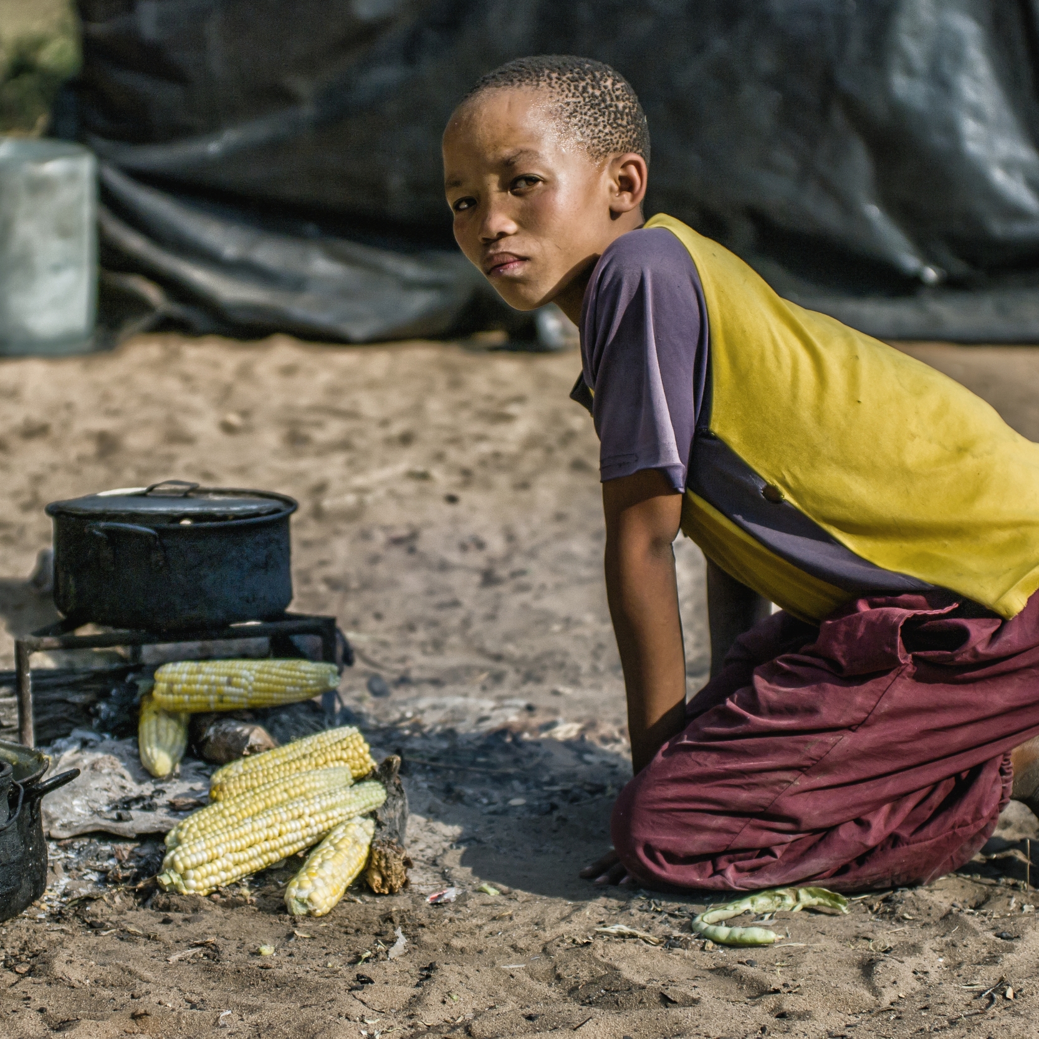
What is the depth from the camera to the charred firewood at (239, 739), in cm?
369.5
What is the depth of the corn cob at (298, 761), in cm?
352.5
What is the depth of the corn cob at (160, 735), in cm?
367.2
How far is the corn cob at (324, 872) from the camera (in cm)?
316.6
